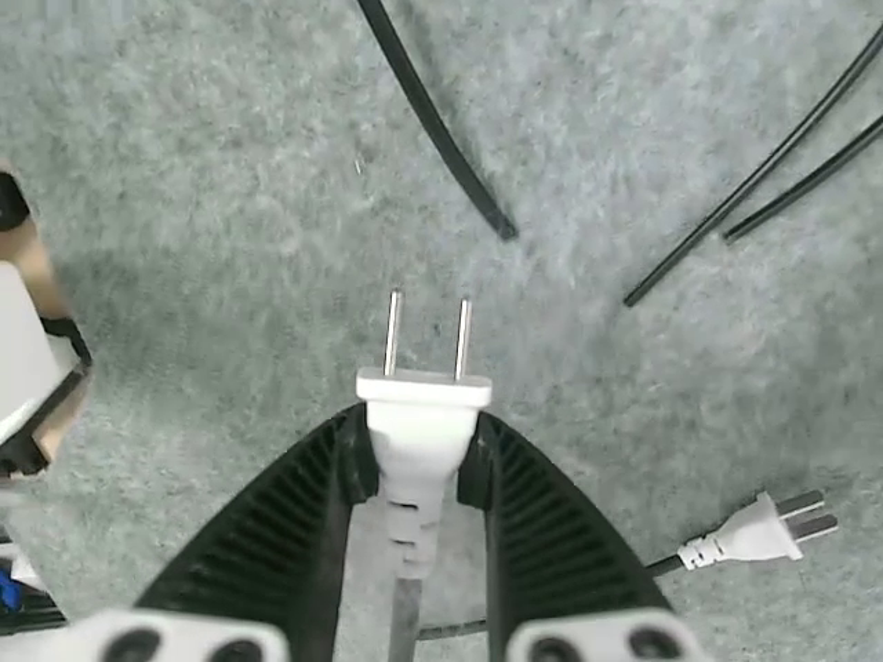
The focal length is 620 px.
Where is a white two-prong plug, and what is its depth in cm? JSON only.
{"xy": [421, 413], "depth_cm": 12.3}
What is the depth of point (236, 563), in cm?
8.6
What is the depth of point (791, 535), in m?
0.216
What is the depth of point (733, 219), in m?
0.178
